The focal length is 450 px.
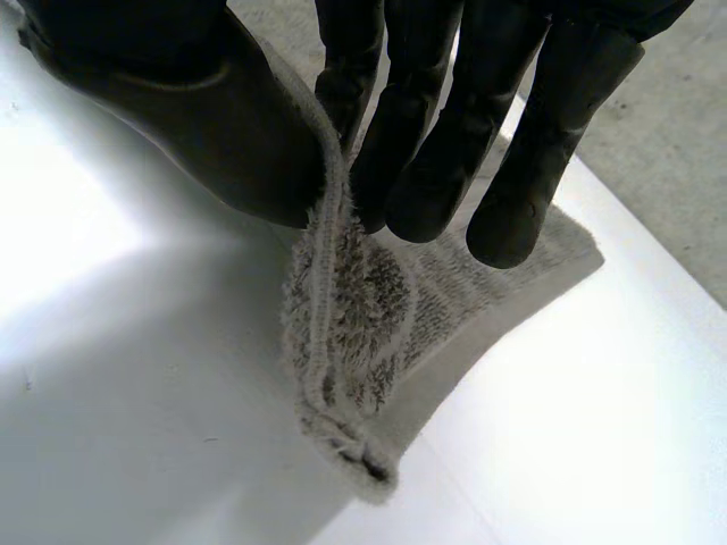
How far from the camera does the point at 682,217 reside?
1.819 feet

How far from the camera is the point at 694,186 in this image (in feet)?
1.768

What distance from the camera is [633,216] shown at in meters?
0.578

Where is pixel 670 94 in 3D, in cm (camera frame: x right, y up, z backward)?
(37.1, 20.8, -52.8)

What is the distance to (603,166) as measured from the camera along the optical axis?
1.941ft

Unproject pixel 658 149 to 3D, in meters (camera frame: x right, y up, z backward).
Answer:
(0.371, 0.148, -0.550)

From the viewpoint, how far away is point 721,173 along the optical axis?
520 mm

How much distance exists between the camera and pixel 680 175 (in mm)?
543

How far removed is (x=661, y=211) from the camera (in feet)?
1.857

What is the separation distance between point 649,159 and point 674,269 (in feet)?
0.466

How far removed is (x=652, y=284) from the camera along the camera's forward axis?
0.479 metres

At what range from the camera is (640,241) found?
1.748 feet

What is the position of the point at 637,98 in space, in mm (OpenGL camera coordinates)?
(344, 211, -548)

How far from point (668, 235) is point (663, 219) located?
0.070 ft
